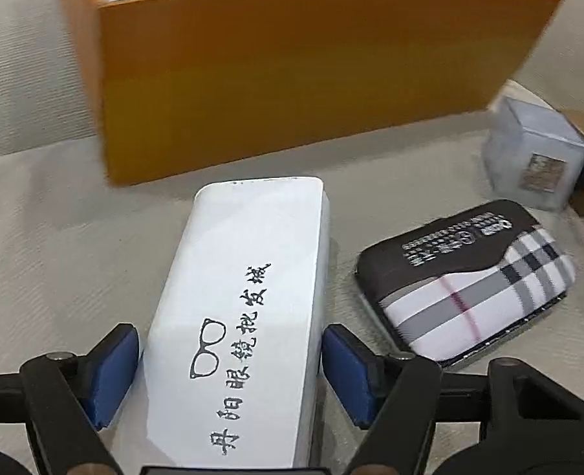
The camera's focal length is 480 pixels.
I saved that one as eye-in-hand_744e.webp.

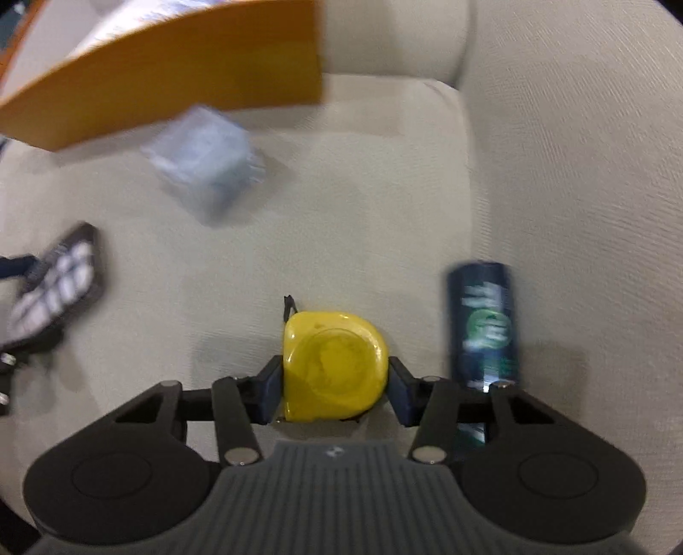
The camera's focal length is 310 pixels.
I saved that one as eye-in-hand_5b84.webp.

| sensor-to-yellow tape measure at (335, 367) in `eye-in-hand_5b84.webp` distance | 12.0 cm. |
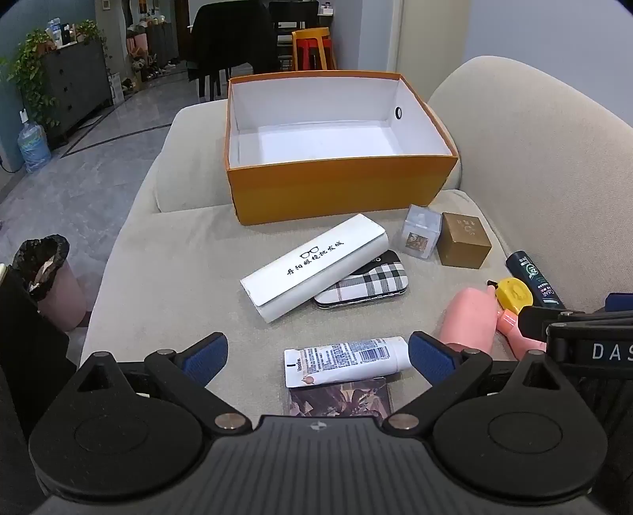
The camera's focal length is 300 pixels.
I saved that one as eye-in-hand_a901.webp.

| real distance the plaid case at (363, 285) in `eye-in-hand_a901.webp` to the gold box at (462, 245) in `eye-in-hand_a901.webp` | 13.0 cm. |
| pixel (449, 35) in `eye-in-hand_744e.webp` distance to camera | 23.2 cm. |
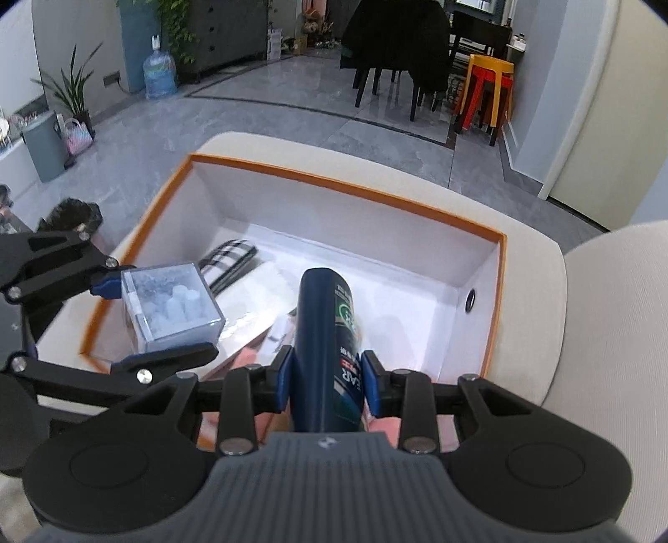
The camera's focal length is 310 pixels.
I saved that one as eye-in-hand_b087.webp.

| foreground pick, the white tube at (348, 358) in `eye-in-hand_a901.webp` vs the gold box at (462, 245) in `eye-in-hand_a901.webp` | The white tube. |
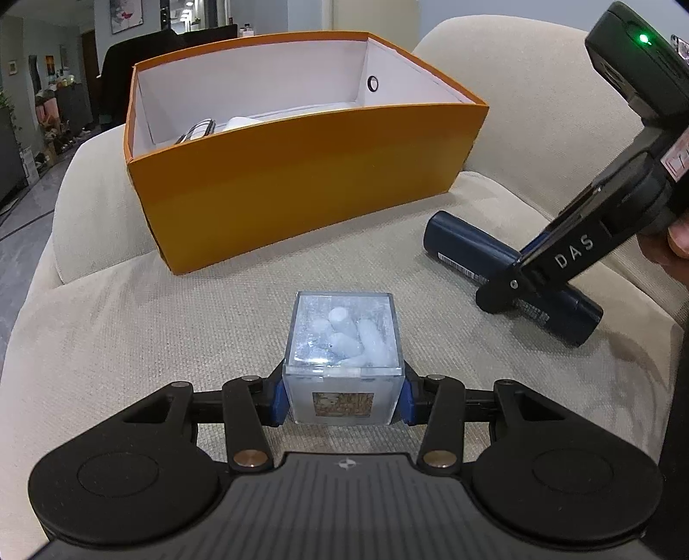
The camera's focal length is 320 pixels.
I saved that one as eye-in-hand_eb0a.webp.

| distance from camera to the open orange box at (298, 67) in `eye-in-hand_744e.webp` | 20.7 cm. |
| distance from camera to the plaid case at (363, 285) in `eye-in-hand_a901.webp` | 29.4 cm. |
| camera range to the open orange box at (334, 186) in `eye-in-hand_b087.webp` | 24.6 cm. |
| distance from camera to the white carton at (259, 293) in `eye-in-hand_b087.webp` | 28.1 cm. |
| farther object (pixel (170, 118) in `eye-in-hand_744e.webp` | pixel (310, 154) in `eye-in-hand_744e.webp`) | Pixel (310, 154) in `eye-in-hand_744e.webp`. |
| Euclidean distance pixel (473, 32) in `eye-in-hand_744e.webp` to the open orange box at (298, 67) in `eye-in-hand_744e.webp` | 11.1 cm. |
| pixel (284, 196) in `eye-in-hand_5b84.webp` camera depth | 17.6 cm. |
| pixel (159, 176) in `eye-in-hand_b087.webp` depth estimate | 118.3 cm. |
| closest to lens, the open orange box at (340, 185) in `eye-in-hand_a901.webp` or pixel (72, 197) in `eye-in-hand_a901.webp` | The open orange box at (340, 185) in `eye-in-hand_a901.webp`. |
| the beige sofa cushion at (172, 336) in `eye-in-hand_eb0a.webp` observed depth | 17.3 cm. |
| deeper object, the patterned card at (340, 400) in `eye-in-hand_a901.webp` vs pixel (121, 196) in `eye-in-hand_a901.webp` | Pixel (121, 196) in `eye-in-hand_a901.webp`. |
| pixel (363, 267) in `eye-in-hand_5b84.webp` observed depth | 17.0 cm. |
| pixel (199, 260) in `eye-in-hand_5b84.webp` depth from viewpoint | 16.1 cm. |
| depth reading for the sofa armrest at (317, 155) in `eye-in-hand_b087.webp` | 44.4 cm. |
